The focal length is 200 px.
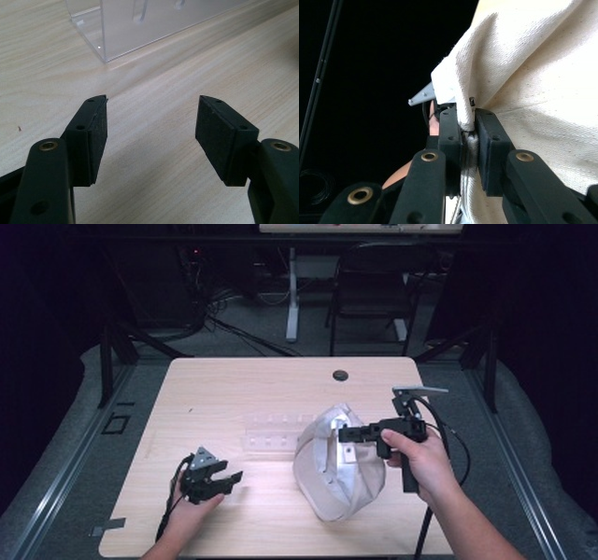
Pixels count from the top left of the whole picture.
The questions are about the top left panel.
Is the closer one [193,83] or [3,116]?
[3,116]

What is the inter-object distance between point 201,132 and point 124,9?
0.09m

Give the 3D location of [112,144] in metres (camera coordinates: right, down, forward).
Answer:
(-0.024, 0.021, 0.129)

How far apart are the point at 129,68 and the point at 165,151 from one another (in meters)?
0.07

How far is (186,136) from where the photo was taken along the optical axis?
13.9 cm

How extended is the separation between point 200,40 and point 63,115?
136 millimetres

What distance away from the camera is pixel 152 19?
0.15 m

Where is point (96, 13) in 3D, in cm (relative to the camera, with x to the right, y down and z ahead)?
(-5.0, -9.3, 18.8)

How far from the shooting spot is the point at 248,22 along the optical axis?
212mm

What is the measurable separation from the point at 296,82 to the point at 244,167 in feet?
0.47

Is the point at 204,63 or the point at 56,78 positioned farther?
the point at 204,63

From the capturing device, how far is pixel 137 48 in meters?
0.17

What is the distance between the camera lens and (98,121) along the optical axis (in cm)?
8.5

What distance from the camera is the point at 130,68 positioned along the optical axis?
162mm

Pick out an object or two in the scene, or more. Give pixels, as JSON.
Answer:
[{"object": "clear plastic stand", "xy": [137, 25]}]

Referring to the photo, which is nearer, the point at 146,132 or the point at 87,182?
the point at 87,182

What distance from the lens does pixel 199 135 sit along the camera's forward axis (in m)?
0.10

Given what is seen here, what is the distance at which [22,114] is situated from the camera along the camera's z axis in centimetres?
13.0
